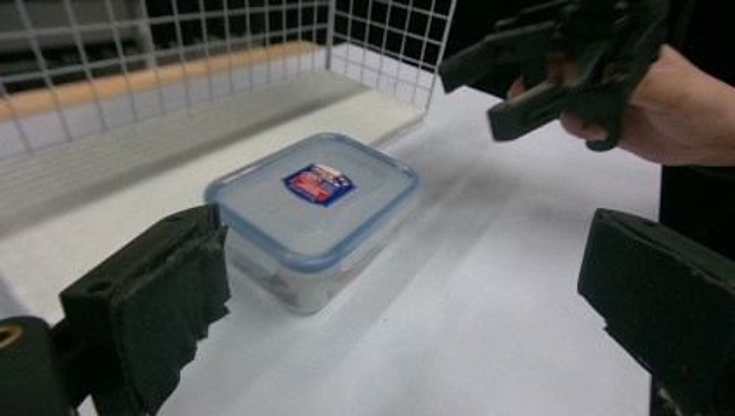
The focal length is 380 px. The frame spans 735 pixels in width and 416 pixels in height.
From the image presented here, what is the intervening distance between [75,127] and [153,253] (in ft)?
1.06

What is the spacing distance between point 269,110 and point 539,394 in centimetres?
33.0

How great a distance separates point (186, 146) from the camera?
12.15 inches

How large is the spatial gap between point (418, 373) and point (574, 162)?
0.34m

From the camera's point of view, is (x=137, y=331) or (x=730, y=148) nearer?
(x=137, y=331)

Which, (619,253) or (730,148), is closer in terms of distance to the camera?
(619,253)

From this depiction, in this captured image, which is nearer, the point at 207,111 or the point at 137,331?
the point at 137,331

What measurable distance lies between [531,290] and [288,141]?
0.23 metres

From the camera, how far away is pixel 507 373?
20.9 cm

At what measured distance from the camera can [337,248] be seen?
0.20 meters

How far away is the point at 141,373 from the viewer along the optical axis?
0.200ft

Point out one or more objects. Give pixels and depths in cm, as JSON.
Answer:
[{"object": "box", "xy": [314, 215], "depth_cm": 21.1}]

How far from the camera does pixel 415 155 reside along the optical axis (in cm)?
38.6

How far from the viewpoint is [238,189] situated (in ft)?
0.72

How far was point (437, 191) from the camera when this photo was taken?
1.116 ft

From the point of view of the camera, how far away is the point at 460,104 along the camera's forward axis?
51.5cm

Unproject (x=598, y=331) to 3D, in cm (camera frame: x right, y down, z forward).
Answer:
(15.0, 8.0, 24.2)

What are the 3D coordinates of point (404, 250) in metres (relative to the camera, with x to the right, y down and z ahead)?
(0.027, 0.031, 0.274)
